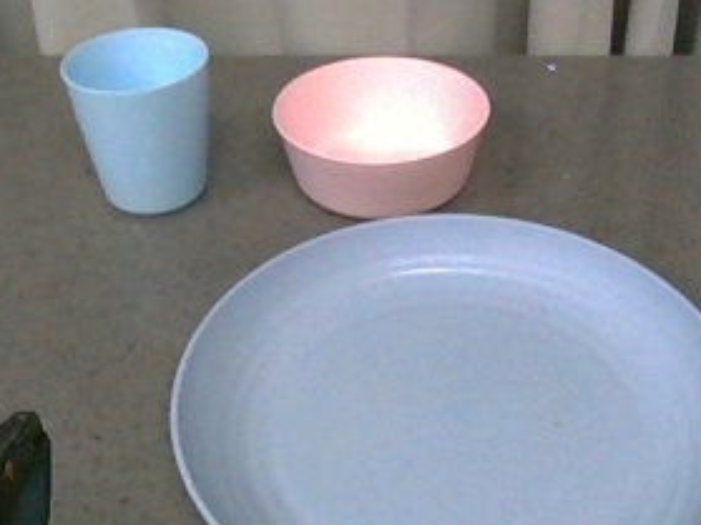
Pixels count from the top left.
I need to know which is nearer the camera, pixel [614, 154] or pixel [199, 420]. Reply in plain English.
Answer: In the comparison between pixel [614, 154] and pixel [199, 420], the closer to the camera is pixel [199, 420].
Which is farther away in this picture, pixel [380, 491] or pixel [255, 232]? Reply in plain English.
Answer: Of pixel [380, 491] and pixel [255, 232], the camera is farther from pixel [255, 232].
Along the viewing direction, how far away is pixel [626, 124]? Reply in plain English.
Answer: In this image, the depth of pixel [626, 124] is roughly 62.5cm.
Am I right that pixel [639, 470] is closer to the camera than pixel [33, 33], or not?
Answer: Yes.
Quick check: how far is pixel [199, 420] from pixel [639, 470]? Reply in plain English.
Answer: The distance from pixel [199, 420] to pixel [639, 470] is 17.1cm.
